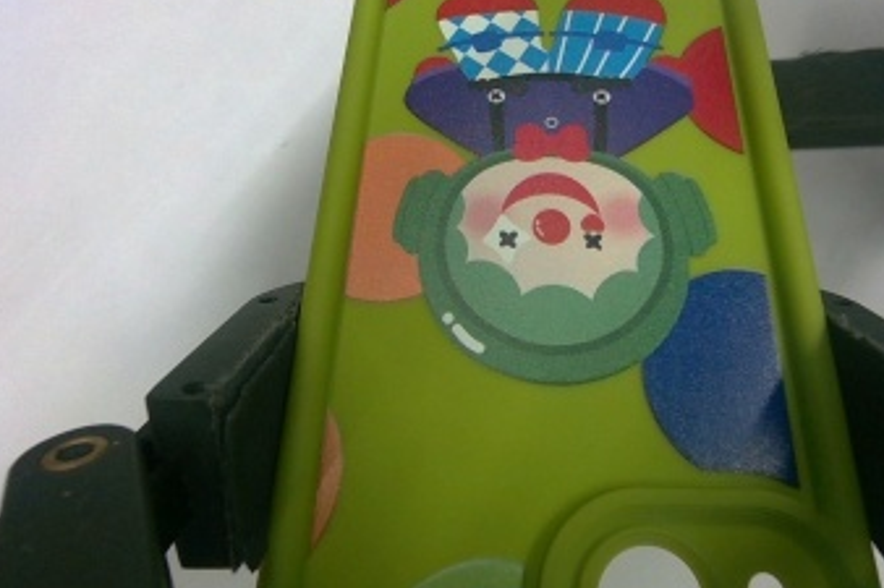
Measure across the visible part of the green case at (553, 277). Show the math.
Actual size: about 6.8 cm
Endpoints: (309, 277), (814, 277)
Size in pixels = 814 - 309 = 505 px
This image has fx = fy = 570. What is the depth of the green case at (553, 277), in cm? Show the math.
Depth = focal length * actual size / size in pixels = 570 * 6.8 / 505 = 7.7 cm
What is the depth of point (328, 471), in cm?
6.9
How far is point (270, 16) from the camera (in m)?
0.191
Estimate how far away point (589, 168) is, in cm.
8.3
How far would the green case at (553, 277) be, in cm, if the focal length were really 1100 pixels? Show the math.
Depth = focal length * actual size / size in pixels = 1100 * 6.8 / 505 = 14.8 cm
